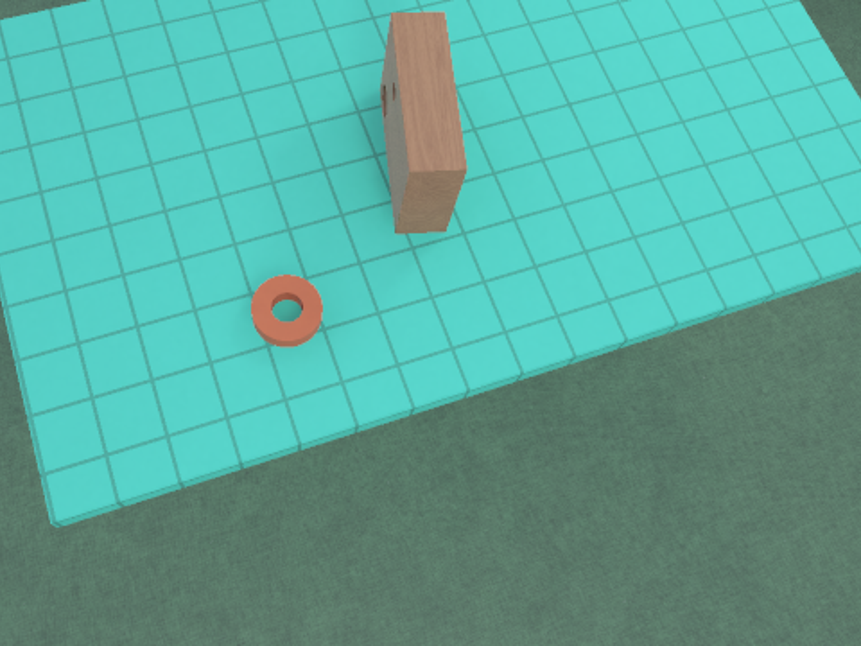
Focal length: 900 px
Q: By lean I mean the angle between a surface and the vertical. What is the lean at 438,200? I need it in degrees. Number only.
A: 0
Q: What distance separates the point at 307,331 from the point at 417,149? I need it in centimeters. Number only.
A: 20.6
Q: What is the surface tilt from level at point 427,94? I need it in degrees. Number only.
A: 0
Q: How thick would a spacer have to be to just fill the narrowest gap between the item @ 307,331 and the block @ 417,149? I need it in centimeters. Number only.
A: 11.1
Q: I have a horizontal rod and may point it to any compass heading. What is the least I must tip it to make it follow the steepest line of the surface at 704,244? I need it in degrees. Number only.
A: 0
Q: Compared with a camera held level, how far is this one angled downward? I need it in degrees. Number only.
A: 67
